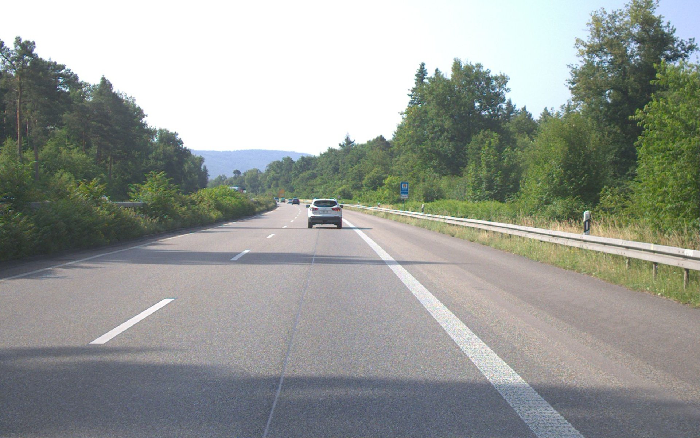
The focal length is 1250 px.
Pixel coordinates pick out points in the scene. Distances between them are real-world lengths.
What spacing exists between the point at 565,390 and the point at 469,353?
93.0 inches

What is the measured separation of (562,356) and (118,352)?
4276 mm

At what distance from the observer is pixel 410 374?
1067 cm

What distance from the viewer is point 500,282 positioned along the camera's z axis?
2259cm

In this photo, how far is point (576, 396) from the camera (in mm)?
9656

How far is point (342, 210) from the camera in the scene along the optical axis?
64.5m

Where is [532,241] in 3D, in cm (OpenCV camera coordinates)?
(527, 77, 3556)

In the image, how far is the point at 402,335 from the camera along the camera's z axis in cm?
1375

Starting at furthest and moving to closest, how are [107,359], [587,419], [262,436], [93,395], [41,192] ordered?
[41,192], [107,359], [93,395], [587,419], [262,436]

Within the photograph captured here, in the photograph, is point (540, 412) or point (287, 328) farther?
point (287, 328)

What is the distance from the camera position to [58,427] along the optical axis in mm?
8134

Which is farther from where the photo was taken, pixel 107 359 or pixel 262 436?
pixel 107 359

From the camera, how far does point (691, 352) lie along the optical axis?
12.4 m

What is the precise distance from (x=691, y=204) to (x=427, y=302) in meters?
13.3

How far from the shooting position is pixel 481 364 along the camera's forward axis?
1143cm

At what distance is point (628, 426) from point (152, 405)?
3.34 m

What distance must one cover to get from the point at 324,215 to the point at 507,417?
56.0 m

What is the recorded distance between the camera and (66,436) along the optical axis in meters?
7.85

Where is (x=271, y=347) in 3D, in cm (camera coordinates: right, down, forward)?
(-77, 133, 1265)

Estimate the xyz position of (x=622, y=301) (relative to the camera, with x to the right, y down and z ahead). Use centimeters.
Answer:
(409, 128, 1861)

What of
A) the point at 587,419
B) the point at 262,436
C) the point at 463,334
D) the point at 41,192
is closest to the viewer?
the point at 262,436

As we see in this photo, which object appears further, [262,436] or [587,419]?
[587,419]

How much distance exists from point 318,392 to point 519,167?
6697cm
